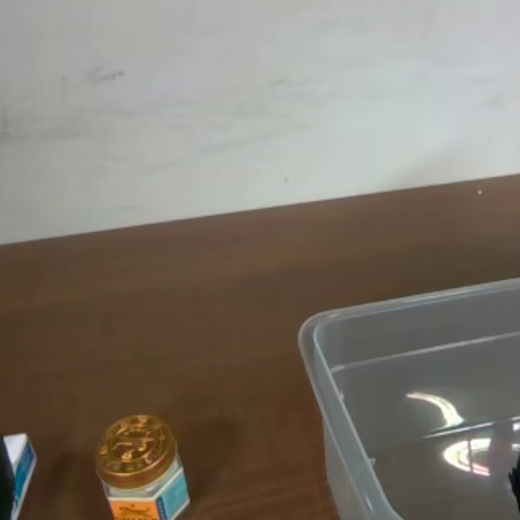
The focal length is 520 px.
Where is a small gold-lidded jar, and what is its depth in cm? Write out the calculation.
Pixel: (140, 469)
Endpoints: (104, 485), (180, 466)
Apparent size = √((180 - 104)² + (485 - 466)²) = 78 px
Real size ≈ 3.7 cm
Depth = focal length × real size / apparent size = 520 × 3.7 / 78 = 24.7 cm
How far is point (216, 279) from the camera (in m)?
0.496
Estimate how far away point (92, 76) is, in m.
0.535
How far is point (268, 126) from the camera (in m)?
0.592
